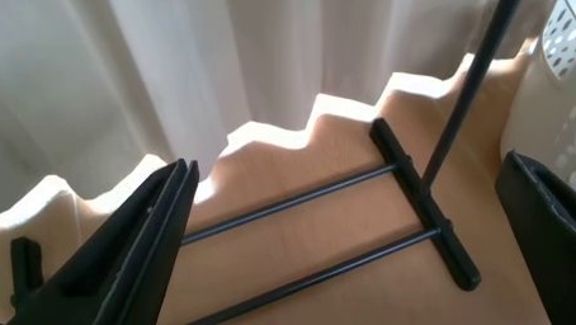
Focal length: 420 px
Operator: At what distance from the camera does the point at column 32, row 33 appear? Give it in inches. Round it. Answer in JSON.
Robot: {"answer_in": 23}
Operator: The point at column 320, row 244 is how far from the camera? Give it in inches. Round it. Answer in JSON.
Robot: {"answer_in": 32}
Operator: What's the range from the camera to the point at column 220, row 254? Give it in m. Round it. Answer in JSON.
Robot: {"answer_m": 0.80}
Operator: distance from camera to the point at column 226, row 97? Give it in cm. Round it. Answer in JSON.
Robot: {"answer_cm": 82}
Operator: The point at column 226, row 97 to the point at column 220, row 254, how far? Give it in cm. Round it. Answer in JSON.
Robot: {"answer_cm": 30}
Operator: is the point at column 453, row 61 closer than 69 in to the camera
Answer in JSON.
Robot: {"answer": true}
